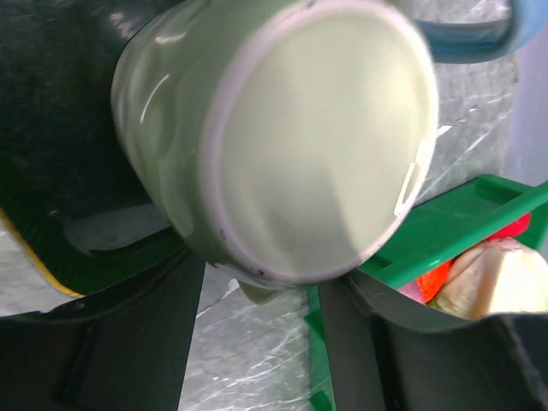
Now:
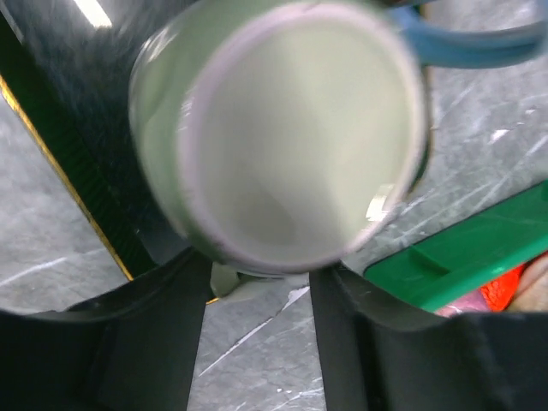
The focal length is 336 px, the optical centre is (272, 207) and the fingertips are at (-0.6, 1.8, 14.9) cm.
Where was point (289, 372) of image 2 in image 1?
[227, 360]
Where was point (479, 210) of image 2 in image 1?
[419, 202]
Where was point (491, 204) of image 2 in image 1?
[430, 197]
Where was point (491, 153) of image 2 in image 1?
[435, 148]
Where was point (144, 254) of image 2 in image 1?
[62, 239]
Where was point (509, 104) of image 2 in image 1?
[455, 100]
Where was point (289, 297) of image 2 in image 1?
[230, 286]
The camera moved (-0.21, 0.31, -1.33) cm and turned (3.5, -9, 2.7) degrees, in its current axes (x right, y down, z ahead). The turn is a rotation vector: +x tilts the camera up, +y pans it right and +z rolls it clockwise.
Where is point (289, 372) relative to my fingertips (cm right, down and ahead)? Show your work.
Match in image 1: (227, 360)
Lens distortion: small
Without the rotation = (227, 360) rotated by (-3.5, 9, -2.7) degrees = (287, 385)
Parallax in y = 385 − 372 = 13 px
Pixels from centre = 385 − 207 = 178 px
Depth = (focal length × move down − pixels from centre × move ahead) ÷ parallax = (336 × 0.31 − 178 × (-1.33)) ÷ 13 = (104.16 − (-236.74)) ÷ 13 = 340.9 ÷ 13 = 26.2 cm
Right of the camera = (x − centre x) × depth ÷ focal length = (289 − 272) × 26.2 ÷ 336 = 1.3 cm
Down from the camera = (y − centre y) × depth ÷ focal length = (372 − 207) × 26.2 ÷ 336 = 12.9 cm
From the fingertips = (right, down, depth) − fingertips = (1.3, 12.9, 26.2) − (-0.6, 1.8, 14.9) = (1.9, 11.1, 11.3) cm
If I closed now, would that point be between the fingertips? no
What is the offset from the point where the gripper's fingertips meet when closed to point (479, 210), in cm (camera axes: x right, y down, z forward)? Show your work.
Match in image 1: (419, 202)
Lens distortion: small
Without the rotation = (419, 202) rotated by (-3.5, 9, -2.7) degrees = (487, 214)
Parallax in x = 487 − 479 = 8 px, too small to triangulate
Depth by eye ≈ 28.1 cm
Right of the camera = (x − centre x) × depth ÷ focal length = (479 − 272) × 28.1 ÷ 336 = 17.3 cm
Down from the camera = (y − centre y) × depth ÷ focal length = (210 − 207) × 28.1 ÷ 336 = 0.3 cm
From the fingertips = (right, down, depth) − fingertips = (17.3, 0.3, 28.1) − (-0.6, 1.8, 14.9) = (17.9, -1.5, 13.2) cm
If I closed now, would that point be between the fingertips? no
